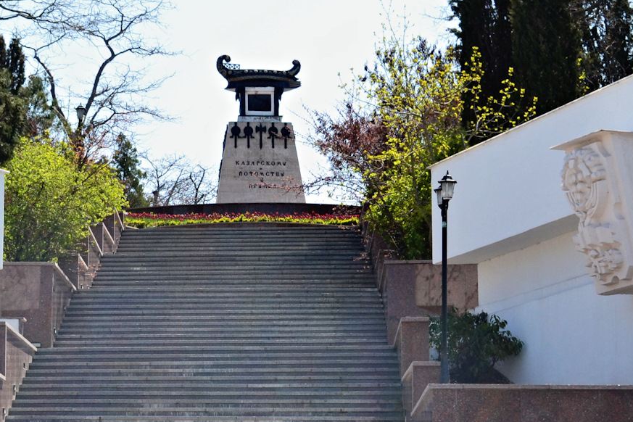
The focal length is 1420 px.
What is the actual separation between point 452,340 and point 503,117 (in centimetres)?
1029

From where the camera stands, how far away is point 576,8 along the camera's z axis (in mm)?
34156

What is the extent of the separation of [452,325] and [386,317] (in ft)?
5.41

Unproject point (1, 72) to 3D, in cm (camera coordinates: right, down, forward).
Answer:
(-769, -337, 3435)

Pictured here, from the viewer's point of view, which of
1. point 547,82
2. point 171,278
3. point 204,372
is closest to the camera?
point 204,372

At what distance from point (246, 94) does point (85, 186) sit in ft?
50.6

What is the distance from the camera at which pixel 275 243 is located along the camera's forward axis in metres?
29.1

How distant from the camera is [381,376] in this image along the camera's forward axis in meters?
21.0

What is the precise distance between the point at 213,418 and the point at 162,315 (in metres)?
5.19

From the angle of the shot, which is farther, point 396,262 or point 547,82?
point 547,82

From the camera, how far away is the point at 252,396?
784 inches

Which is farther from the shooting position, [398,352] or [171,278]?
[171,278]

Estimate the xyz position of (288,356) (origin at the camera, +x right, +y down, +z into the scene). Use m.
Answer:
(-0.43, 2.24, 21.77)

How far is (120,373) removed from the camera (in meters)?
21.0

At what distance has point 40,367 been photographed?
21.3 m

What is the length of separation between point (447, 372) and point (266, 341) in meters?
6.20

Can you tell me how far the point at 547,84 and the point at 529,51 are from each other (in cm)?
87

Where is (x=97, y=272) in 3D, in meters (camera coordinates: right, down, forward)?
(-4.24, 1.18, 27.24)

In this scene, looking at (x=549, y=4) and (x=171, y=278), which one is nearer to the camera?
(x=171, y=278)

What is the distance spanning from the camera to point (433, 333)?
22518 mm

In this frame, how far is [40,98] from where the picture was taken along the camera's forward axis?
46.1 meters

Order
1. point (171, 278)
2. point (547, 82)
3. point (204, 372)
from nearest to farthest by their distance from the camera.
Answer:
point (204, 372) < point (171, 278) < point (547, 82)

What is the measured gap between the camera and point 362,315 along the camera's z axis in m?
24.3
